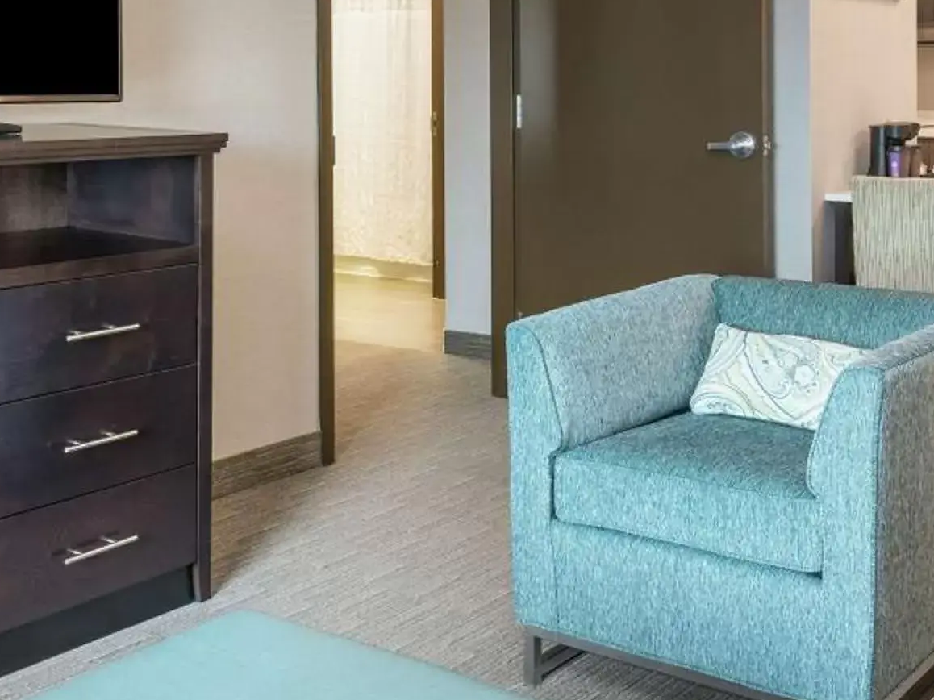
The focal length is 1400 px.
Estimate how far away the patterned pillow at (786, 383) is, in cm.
277.0
